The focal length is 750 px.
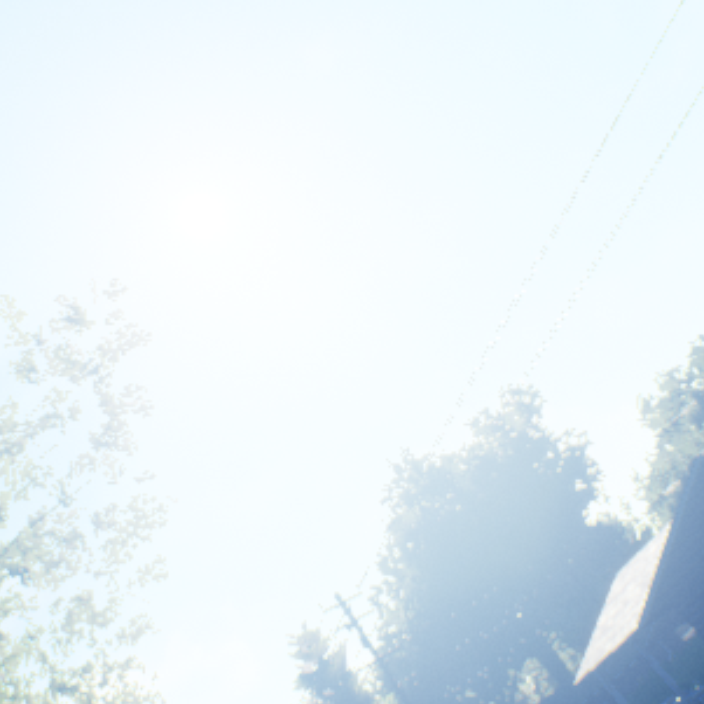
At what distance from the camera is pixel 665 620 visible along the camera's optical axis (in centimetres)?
6597

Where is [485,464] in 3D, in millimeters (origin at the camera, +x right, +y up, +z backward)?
(13833, -12058, -80477)

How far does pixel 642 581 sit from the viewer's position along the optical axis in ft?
93.2

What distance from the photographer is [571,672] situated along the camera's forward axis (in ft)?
257

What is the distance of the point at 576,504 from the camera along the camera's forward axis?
7277 cm

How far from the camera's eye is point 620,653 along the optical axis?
67058mm

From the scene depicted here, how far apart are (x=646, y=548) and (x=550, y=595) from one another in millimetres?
44935

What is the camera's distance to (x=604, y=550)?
2748 inches

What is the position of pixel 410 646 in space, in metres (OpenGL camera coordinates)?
(5.30, -28.24, -72.37)

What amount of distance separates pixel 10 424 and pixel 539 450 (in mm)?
62541

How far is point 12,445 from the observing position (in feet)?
64.2

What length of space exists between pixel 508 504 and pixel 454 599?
1092cm

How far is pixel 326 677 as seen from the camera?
231 ft

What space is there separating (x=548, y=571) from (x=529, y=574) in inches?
65.7

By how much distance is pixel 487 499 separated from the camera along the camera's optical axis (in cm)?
7556

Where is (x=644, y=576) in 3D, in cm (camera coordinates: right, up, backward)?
(1072, -837, -2853)
